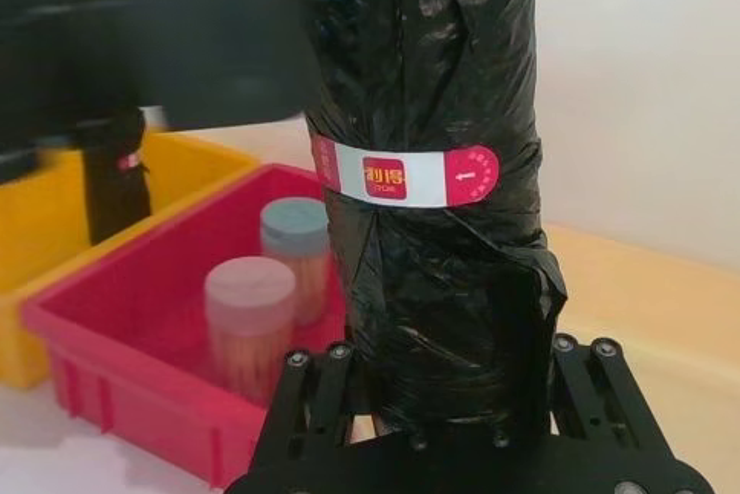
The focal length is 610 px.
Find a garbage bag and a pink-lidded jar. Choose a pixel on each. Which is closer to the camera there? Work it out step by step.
Garbage bag: pixel (447, 323), depth ~ 12.4 cm
Pink-lidded jar: pixel (251, 289), depth ~ 33.8 cm
Depths: 12.4 < 33.8
Closer: garbage bag
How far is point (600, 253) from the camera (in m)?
0.456
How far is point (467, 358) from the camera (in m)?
0.128
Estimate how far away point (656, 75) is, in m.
0.455
